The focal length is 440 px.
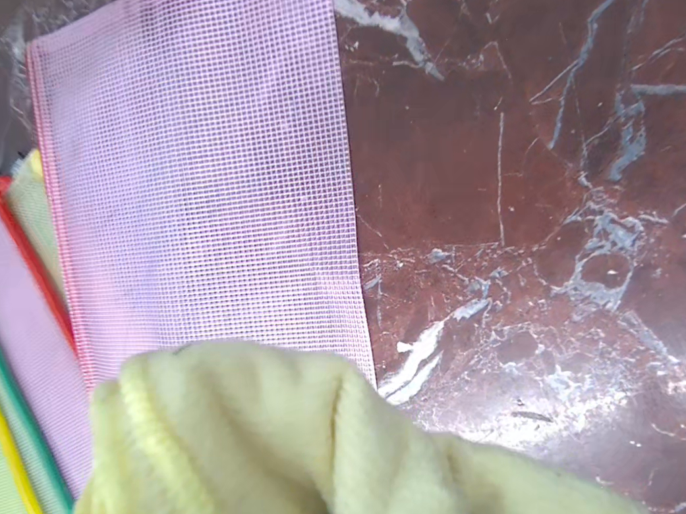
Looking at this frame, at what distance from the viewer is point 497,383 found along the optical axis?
0.232 meters

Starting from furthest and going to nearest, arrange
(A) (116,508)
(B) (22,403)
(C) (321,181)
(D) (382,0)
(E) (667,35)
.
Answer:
1. (B) (22,403)
2. (C) (321,181)
3. (D) (382,0)
4. (E) (667,35)
5. (A) (116,508)

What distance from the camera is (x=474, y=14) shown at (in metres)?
0.214

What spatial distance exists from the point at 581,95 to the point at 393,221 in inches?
4.20

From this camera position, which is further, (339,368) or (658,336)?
(658,336)

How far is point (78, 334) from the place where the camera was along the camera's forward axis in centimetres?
36.9

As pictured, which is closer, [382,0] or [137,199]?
[382,0]

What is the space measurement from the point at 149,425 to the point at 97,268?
30.5cm

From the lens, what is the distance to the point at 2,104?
0.369 m

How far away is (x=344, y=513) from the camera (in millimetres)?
71

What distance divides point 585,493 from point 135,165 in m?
0.319

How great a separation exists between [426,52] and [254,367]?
0.190 metres

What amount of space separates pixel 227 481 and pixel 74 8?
348mm

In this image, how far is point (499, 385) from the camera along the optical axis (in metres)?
0.231

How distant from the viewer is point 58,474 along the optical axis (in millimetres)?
406

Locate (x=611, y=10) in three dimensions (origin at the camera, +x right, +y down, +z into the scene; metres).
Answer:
(0.118, -0.101, 0.190)

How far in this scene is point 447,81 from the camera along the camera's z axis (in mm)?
223

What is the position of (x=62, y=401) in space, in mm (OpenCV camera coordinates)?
(-234, 115, 390)

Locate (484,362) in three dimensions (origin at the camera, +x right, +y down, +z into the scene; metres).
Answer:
(0.078, 0.054, 0.233)

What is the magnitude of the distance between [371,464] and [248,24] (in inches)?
10.09

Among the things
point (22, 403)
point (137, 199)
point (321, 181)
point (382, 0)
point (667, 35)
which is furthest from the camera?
point (22, 403)

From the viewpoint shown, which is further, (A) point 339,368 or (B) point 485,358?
(B) point 485,358

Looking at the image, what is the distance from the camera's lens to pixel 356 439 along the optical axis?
7.6 cm
